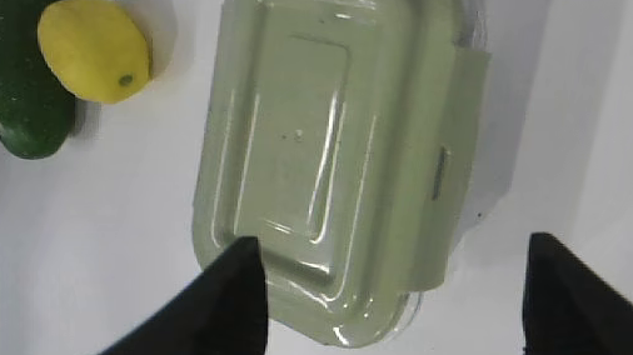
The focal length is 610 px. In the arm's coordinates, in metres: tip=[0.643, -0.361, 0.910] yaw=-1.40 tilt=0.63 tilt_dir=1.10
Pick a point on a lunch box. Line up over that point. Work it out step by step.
Lunch box: pixel (330, 120)
Going straight down, the gripper lands at: (552, 197)
Gap right in the picture ≈ -0.062 m
Gap up in the picture ≈ 0.029 m
Picture right, in the arm's axes = (cos(yaw), sin(yaw)) = (cos(-1.40), sin(-1.40)) = (0.170, -0.985)
Picture up, in the arm's axes = (-sin(yaw), cos(yaw)) = (0.985, 0.170)
Move = gap right · picture right + gap up · picture up = -0.062 · (0.170, -0.985) + 0.029 · (0.985, 0.170) = (0.018, 0.066) m
New position = tip + move = (0.643, -0.361) + (0.018, 0.066) = (0.661, -0.295) m
Distance to move = √(0.018² + 0.066²) = 0.068 m
Lined up already (within 0.02 m)? 0.068 ≥ 0.02, so no
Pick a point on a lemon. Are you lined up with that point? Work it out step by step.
Lemon: pixel (95, 49)
Going straight down, the gripper lands at: (552, 197)
Gap right in the picture ≈ -0.222 m
Gap up in the picture ≈ 0.063 m
Picture right, in the arm's axes = (cos(yaw), sin(yaw)) = (cos(-1.40), sin(-1.40)) = (0.170, -0.985)
Picture up, in the arm's axes = (-sin(yaw), cos(yaw)) = (0.985, 0.170)
Move = gap right · picture right + gap up · picture up = -0.222 · (0.170, -0.985) + 0.063 · (0.985, 0.170) = (0.024, 0.229) m
New position = tip + move = (0.643, -0.361) + (0.024, 0.229) = (0.667, -0.132) m
Distance to move = √(0.024² + 0.229²) = 0.230 m
Lined up (within 0.02 m)? 0.230 ≥ 0.02, so no
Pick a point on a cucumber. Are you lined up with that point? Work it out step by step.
Cucumber: pixel (28, 8)
Going straight down, the gripper lands at: (552, 197)
Gap right in the picture ≈ -0.291 m
Gap up in the picture ≈ 0.090 m
Picture right, in the arm's axes = (cos(yaw), sin(yaw)) = (cos(-1.40), sin(-1.40)) = (0.170, -0.985)
Picture up, in the arm's axes = (-sin(yaw), cos(yaw)) = (0.985, 0.170)
Move = gap right · picture right + gap up · picture up = -0.291 · (0.170, -0.985) + 0.090 · (0.985, 0.170) = (0.039, 0.302) m
New position = tip + move = (0.643, -0.361) + (0.039, 0.302) = (0.682, -0.059) m
Distance to move = √(0.039² + 0.302²) = 0.305 m
Lined up (within 0.02 m)? 0.305 ≥ 0.02, so no
